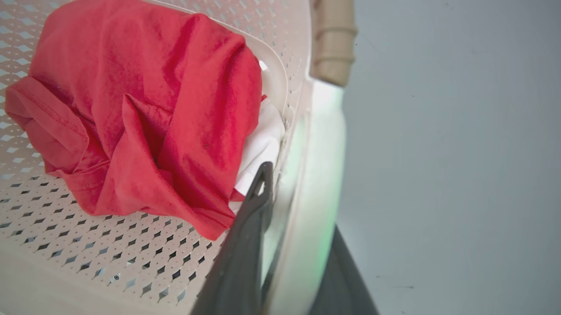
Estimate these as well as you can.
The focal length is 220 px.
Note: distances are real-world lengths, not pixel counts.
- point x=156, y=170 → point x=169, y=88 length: 7.2 centimeters.
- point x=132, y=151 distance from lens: 17.9 centimeters.
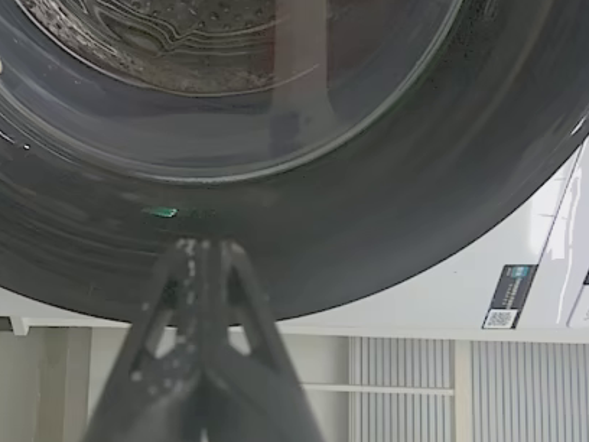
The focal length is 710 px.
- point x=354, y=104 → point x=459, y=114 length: 6.3 centimeters.
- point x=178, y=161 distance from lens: 46.9 centimeters.
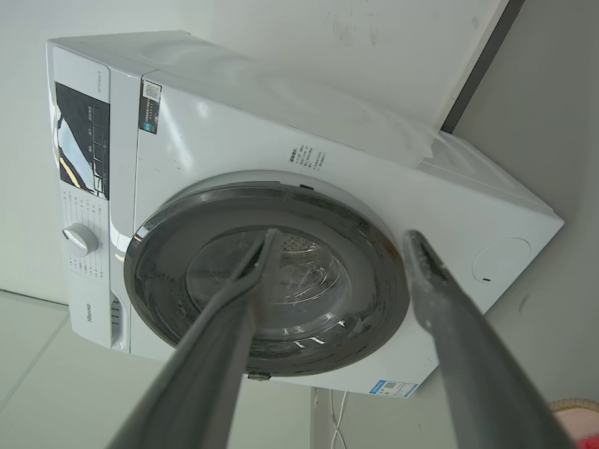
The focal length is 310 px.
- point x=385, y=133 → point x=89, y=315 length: 68.9 centimeters.
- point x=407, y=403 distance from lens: 86.8 centimeters.
